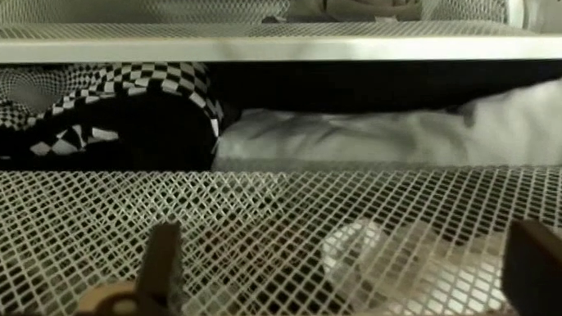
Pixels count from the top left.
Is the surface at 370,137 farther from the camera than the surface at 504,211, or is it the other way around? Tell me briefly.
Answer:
It's the surface at 370,137.
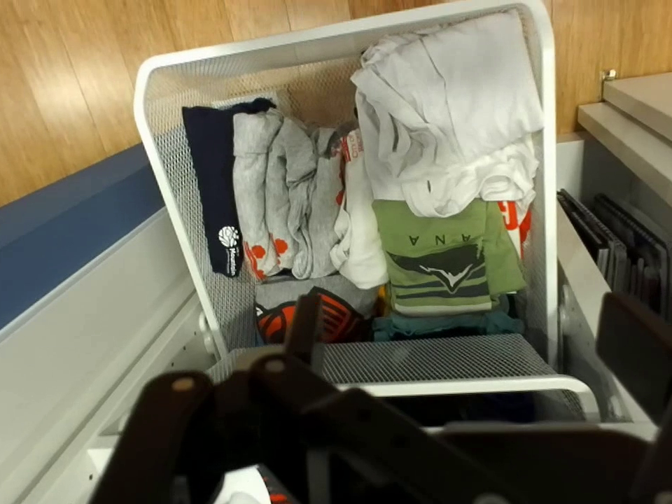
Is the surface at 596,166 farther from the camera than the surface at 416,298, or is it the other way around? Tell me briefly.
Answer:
It's the surface at 596,166.
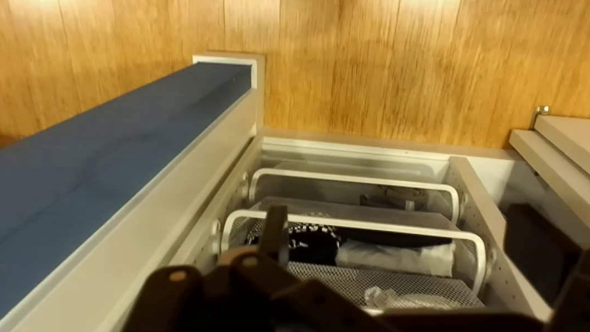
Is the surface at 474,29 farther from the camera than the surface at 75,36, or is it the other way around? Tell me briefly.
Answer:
It's the surface at 75,36.
